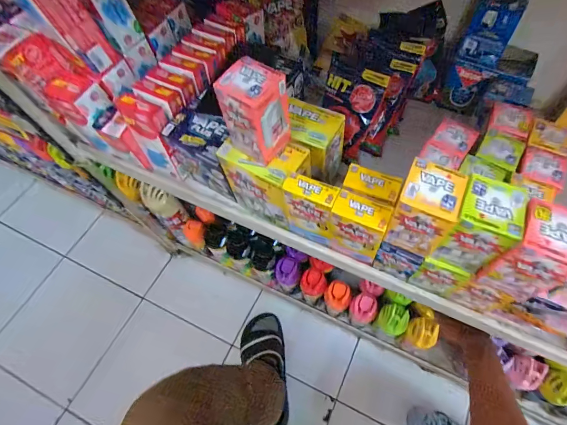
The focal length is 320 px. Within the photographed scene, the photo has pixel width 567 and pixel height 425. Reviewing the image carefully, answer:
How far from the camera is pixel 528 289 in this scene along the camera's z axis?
0.287 m

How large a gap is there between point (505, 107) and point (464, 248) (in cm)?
25.6

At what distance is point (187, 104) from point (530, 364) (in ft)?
2.555

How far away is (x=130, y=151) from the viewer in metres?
0.501

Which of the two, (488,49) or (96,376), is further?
(96,376)

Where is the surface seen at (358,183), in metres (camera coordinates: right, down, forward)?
(0.085, -0.032, 0.353)

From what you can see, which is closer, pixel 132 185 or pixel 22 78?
pixel 22 78

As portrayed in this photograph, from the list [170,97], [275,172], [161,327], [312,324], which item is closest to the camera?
[275,172]

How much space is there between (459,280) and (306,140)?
0.797 ft

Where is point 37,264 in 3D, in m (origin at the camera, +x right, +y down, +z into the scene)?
(-0.979, 0.209, 1.408)

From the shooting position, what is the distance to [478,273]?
317 millimetres

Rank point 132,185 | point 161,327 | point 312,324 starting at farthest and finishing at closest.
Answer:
point 161,327 > point 312,324 > point 132,185

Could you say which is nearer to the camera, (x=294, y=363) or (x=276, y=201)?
(x=276, y=201)

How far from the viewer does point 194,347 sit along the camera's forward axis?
1177mm

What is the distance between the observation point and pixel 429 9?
0.511m

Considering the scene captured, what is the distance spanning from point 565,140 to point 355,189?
0.961 feet

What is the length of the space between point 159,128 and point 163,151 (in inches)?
1.67

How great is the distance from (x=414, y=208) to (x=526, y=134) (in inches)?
10.11

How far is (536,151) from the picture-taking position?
385mm

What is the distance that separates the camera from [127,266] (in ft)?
4.075

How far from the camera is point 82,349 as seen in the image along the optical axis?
1.156 m

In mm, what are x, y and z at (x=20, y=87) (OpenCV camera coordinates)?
(-349, -169, 472)

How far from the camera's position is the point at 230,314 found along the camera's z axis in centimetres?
139.1
